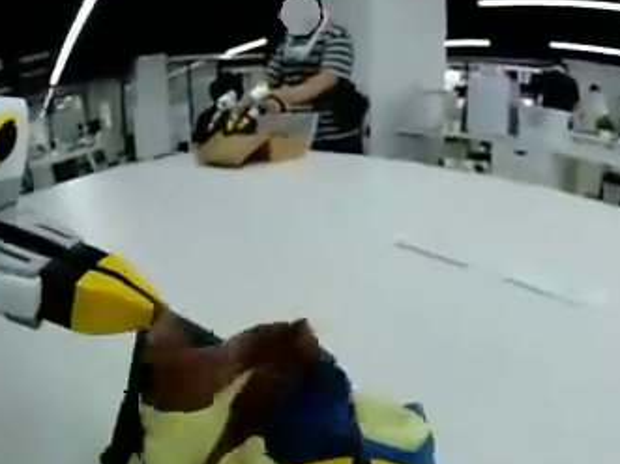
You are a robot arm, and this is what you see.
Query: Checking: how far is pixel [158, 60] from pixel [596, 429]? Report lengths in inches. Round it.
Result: That's roughly 240 in.
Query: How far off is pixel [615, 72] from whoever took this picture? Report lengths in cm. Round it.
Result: Approximately 451 cm.
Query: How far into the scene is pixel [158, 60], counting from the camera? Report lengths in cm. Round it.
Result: Around 512 cm.
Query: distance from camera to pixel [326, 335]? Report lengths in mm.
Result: I'd estimate 347 mm.
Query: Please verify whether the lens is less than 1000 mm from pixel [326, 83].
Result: no
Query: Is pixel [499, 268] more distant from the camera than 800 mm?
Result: no
